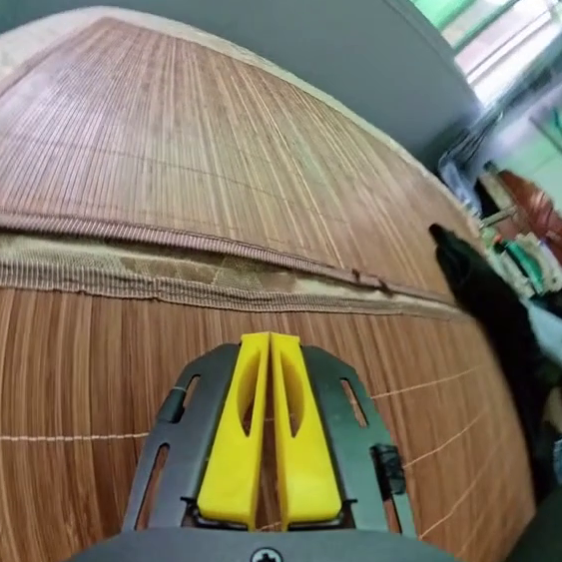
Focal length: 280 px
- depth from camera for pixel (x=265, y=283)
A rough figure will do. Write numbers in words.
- Twenty-five centimetres
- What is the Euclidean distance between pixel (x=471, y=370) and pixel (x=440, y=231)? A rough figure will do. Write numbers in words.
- Thirty-nine centimetres
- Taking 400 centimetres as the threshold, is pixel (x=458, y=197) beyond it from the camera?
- No
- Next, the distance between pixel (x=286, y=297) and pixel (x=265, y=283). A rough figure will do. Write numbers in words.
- Two centimetres
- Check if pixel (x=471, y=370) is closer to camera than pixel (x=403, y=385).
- No
